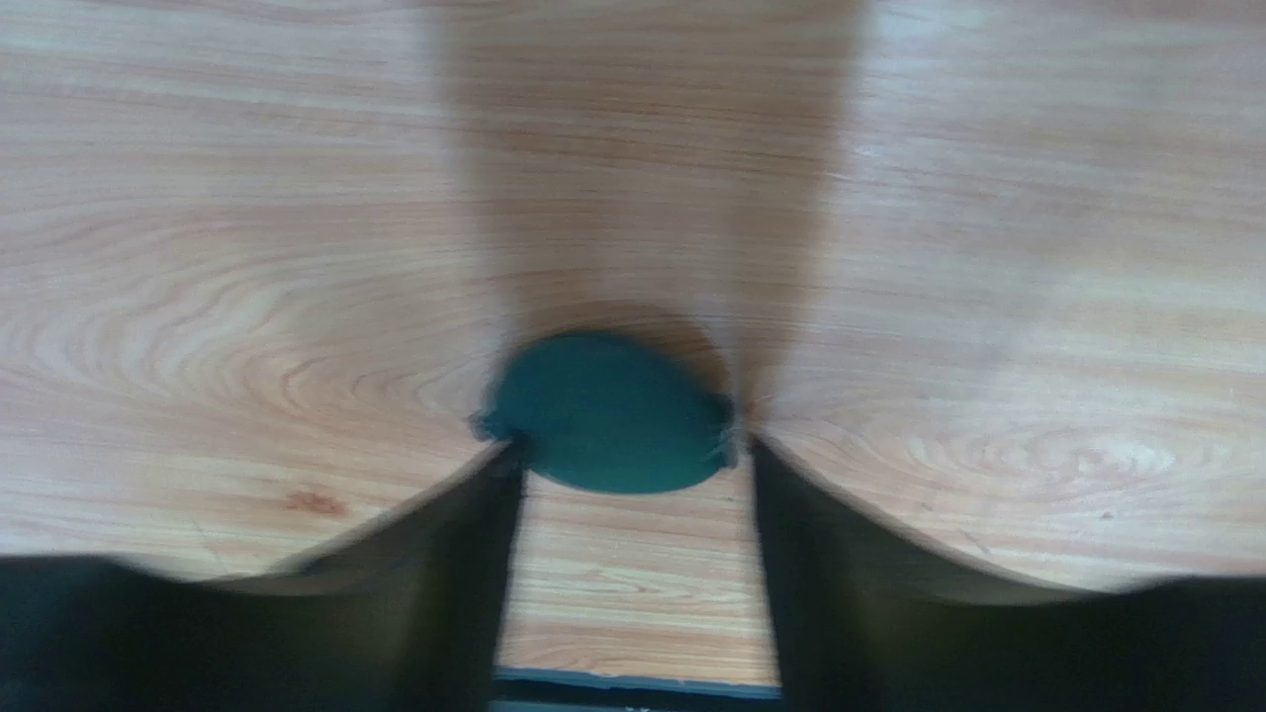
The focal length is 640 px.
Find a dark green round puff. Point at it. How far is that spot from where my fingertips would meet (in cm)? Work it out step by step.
Where the fingertips would meet: at (638, 444), depth ≈ 14.9 cm
Dark green round puff: at (608, 412), depth ≈ 13.5 cm
Ahead = object depth - fingertip depth = 13.5 - 14.9 = -1.4 cm
Right of the fingertips ≈ -0.6 cm
Down from the fingertips ≈ -0.8 cm
Straight-line distance = sqrt(ahead^2 + right^2 + down^2) = sqrt((-1.4)^2 + (-0.6)^2 + (-0.8)^2) = 1.7 cm
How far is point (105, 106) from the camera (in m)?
0.099
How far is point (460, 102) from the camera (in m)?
0.096
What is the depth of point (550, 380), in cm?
13.2
